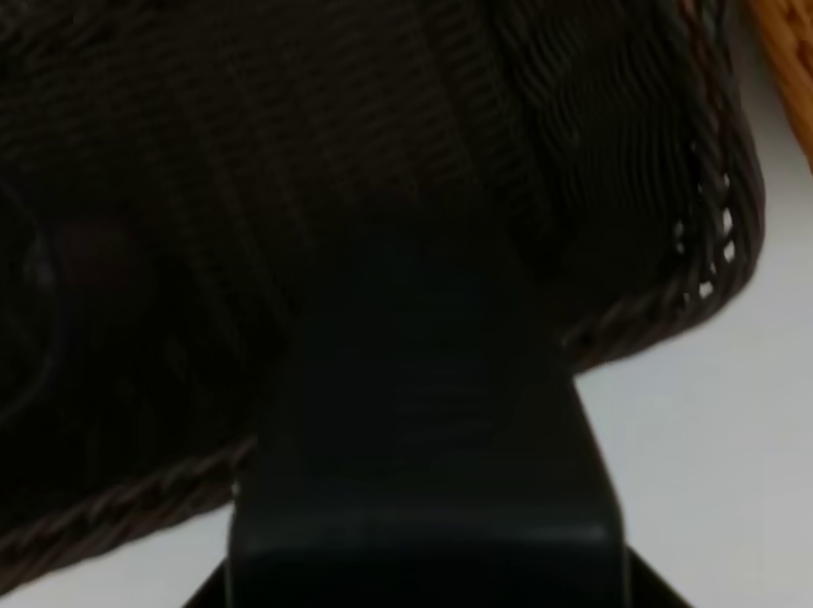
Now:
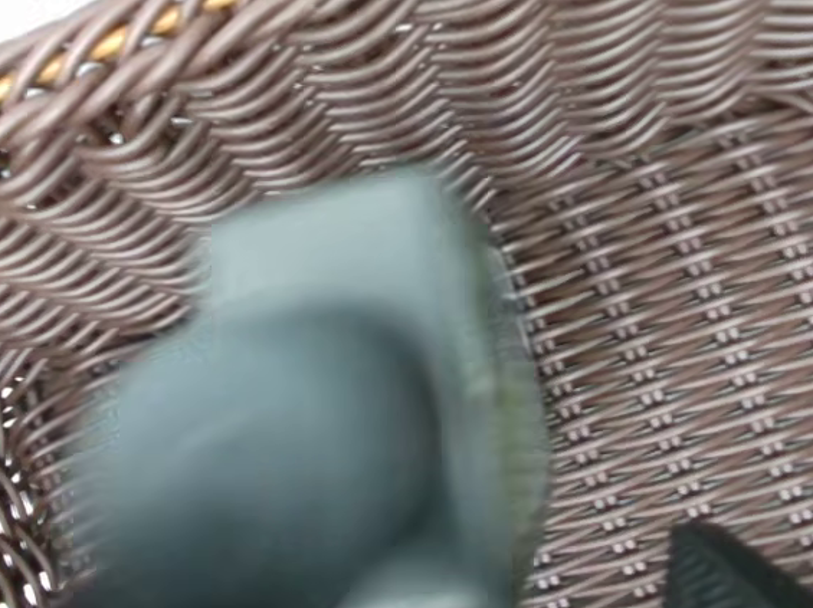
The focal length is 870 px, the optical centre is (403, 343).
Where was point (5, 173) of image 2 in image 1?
out of view
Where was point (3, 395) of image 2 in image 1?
out of view
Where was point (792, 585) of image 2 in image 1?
on the gripper
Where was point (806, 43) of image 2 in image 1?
out of view
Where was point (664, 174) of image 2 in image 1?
out of view
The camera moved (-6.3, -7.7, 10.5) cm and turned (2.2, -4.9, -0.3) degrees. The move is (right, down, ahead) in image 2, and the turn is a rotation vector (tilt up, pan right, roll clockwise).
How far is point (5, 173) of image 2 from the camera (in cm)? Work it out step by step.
Match in image 1: out of view, so can't triangulate
Depth ≈ 15.2 cm
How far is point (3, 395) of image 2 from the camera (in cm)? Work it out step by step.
Match in image 1: out of view, so can't triangulate
Depth ≈ 23.5 cm
